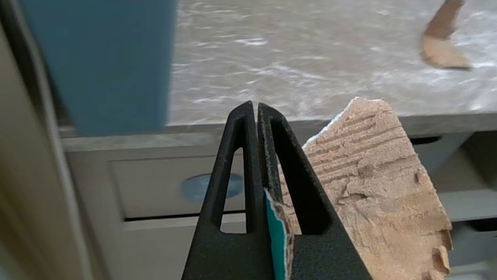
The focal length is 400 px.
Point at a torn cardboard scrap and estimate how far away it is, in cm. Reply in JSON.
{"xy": [441, 53], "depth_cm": 54.8}
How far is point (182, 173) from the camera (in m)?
0.56
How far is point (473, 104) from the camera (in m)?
0.49
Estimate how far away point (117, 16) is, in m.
0.29
